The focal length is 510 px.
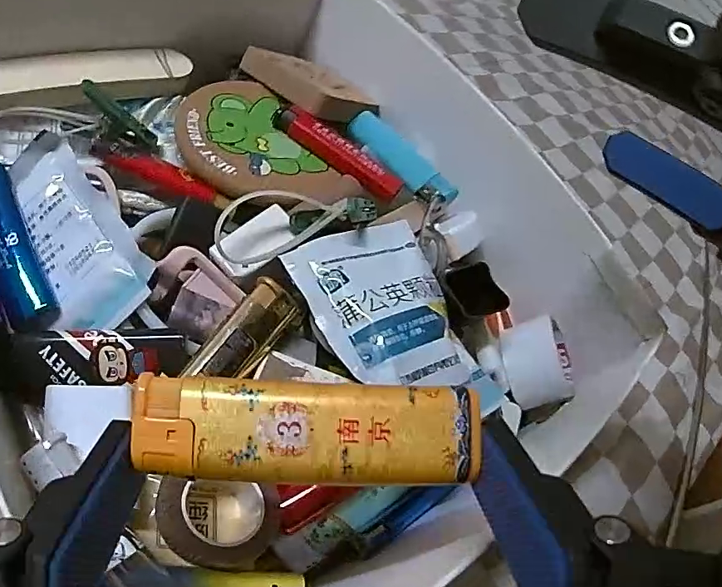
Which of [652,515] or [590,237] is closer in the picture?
[590,237]

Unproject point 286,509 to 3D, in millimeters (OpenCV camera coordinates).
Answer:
(-27, 82, 180)

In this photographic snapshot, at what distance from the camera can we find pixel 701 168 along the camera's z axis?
0.648 meters

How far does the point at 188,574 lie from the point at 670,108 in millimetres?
930

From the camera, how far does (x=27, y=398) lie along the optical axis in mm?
163

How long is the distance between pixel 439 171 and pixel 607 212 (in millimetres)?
264

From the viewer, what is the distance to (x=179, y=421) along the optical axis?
0.324 feet

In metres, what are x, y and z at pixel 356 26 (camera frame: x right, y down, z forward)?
(0.001, -0.176, 0.304)

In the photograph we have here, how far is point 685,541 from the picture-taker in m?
0.272

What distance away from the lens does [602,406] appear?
19.0 cm

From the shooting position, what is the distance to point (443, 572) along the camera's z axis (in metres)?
0.123

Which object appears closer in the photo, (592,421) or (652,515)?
(592,421)

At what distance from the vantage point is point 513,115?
19.47 inches

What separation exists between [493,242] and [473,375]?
10.2cm

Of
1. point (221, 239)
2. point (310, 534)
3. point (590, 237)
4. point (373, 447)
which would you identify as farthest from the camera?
point (590, 237)

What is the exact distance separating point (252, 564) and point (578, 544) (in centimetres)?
12.7

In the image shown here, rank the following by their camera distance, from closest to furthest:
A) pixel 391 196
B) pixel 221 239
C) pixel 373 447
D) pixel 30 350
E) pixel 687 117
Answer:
pixel 373 447
pixel 30 350
pixel 221 239
pixel 391 196
pixel 687 117

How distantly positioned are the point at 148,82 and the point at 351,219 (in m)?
0.149

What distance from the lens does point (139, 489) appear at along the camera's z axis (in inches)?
3.84

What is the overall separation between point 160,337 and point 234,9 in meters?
0.226

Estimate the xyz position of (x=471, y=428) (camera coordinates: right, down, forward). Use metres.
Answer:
(0.024, 0.029, 0.106)

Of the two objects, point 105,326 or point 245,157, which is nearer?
point 105,326

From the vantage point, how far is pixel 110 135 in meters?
0.221
